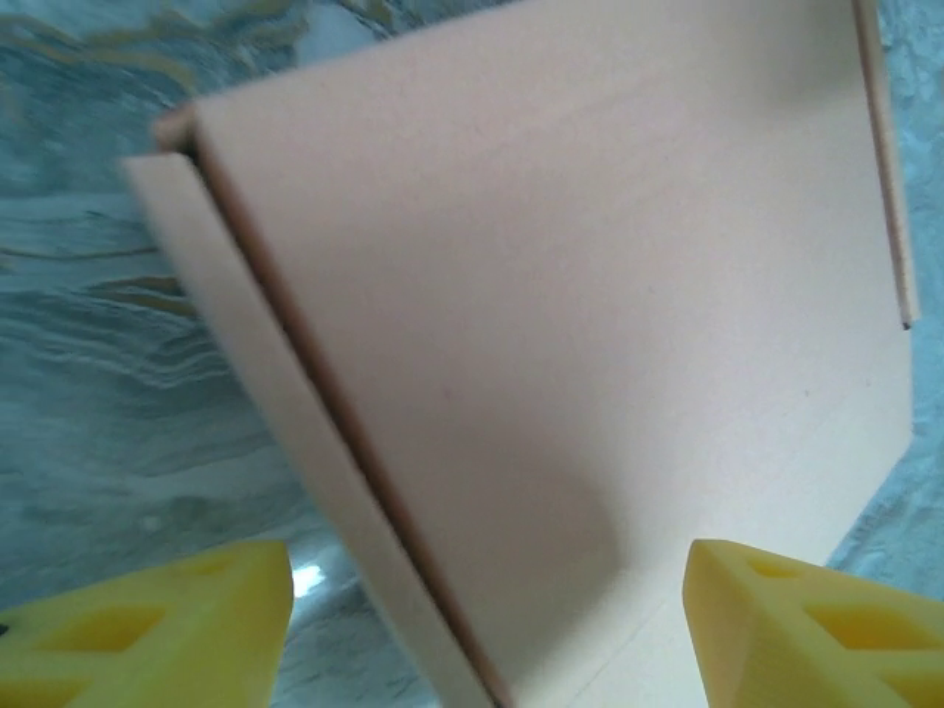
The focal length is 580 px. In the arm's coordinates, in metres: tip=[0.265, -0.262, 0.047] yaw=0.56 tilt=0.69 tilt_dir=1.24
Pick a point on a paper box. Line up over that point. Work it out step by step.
Paper box: at (549, 272)
Spot straight below the gripper: (487, 572)
Offset right in the image ≈ 0.005 m
Offset up in the image ≈ 0.048 m
Image right, in the arm's axes = (cos(yaw), sin(yaw)) = (cos(0.56), sin(0.56)) = (0.847, 0.531)
Image up, in the arm's axes = (-sin(yaw), cos(yaw)) = (-0.531, 0.847)
Move = offset right * image right + offset up * image up = 0.005 * (0.847, 0.531) + 0.048 * (-0.531, 0.847) = (-0.021, 0.043) m
Goal = tip + move = (0.265, -0.262) + (-0.021, 0.043) = (0.244, -0.219) m
Length of the move = sqrt((-0.021)^2 + 0.043^2) = 0.048 m
Lined up before moving (within 0.02 m)? 0.048 >= 0.02, so no
